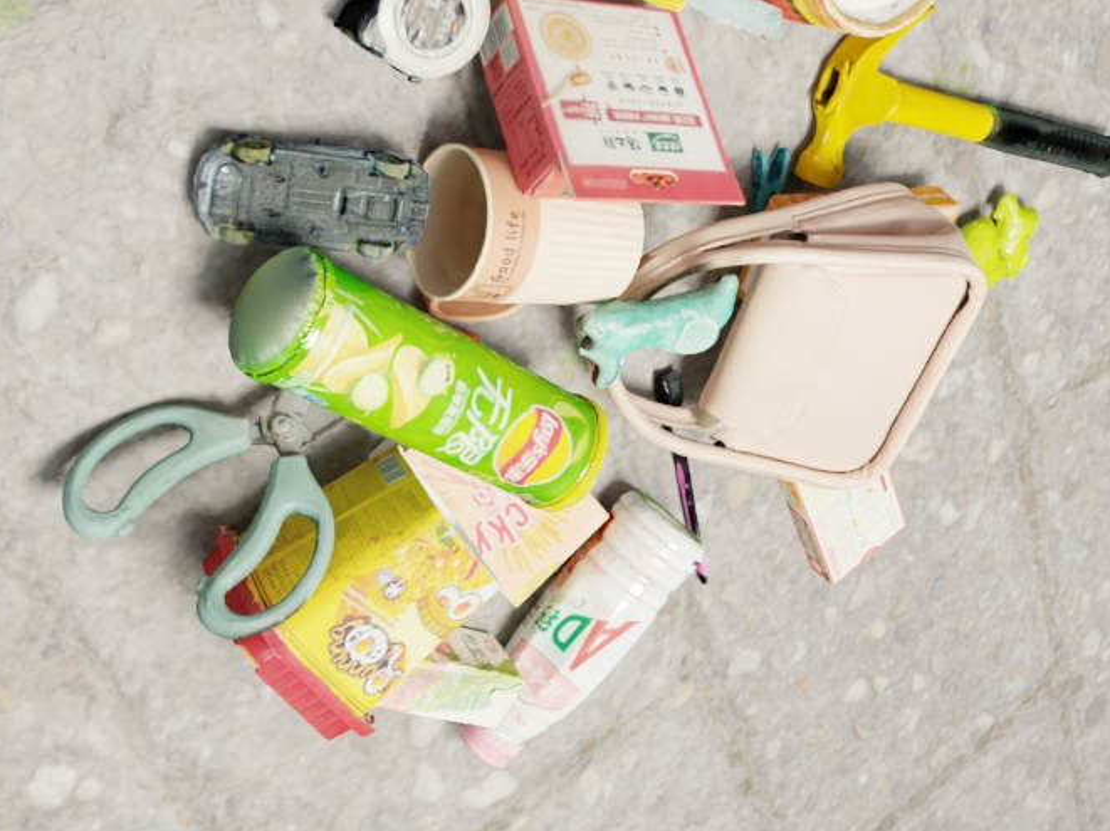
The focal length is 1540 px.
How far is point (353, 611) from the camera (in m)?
0.786
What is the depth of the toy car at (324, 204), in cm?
78.7
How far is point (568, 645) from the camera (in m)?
0.971
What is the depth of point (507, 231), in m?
0.809
